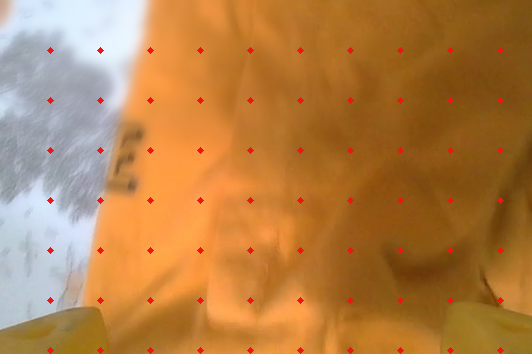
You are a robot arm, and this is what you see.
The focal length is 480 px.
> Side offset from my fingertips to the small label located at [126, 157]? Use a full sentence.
The horizontal offset in the image from the tool tip to the small label located at [126, 157] is 5 centimetres left.
